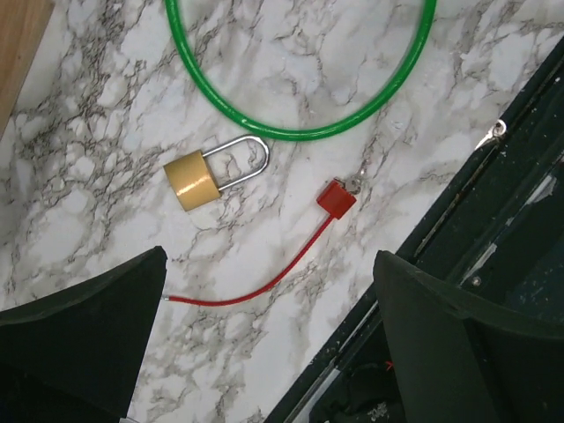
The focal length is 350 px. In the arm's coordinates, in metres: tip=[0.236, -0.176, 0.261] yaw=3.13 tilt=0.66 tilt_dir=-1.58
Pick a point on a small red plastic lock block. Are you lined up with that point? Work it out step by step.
Small red plastic lock block: pixel (336, 198)
Where the gripper would land if lowered vertically: (280, 184)
Gap right in the picture ≈ 0.061 m
Gap up in the picture ≈ -0.013 m
Picture right, in the arm's axes = (cos(yaw), sin(yaw)) = (cos(3.13), sin(3.13)) = (-1.000, 0.012)
Picture up, in the arm's axes = (-sin(yaw), cos(yaw)) = (-0.012, -1.000)
Move = gap right × picture right + gap up × picture up = 0.061 × (-1.000, 0.012) + (-0.013) × (-0.012, -1.000) = (-0.061, 0.014) m
New position = tip + move = (0.236, -0.176) + (-0.061, 0.014) = (0.175, -0.162) m
Length of the move = √((-0.061)² + 0.014²) = 0.063 m
Lined up (within 0.02 m)? 0.063 ≥ 0.02, so no
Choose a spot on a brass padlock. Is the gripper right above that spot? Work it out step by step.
Brass padlock: pixel (189, 174)
Where the gripper would land if lowered vertically: (280, 184)
Gap right in the picture ≈ -0.098 m
Gap up in the picture ≈ 0.015 m
Picture right, in the arm's axes = (cos(yaw), sin(yaw)) = (cos(3.13), sin(3.13)) = (-1.000, 0.012)
Picture up, in the arm's axes = (-sin(yaw), cos(yaw)) = (-0.012, -1.000)
Move = gap right × picture right + gap up × picture up = -0.098 × (-1.000, 0.012) + 0.015 × (-0.012, -1.000) = (0.098, -0.016) m
New position = tip + move = (0.236, -0.176) + (0.098, -0.016) = (0.334, -0.192) m
Length of the move = √(0.098² + (-0.016)²) = 0.099 m
Lined up (within 0.02 m)? 0.099 ≥ 0.02, so no
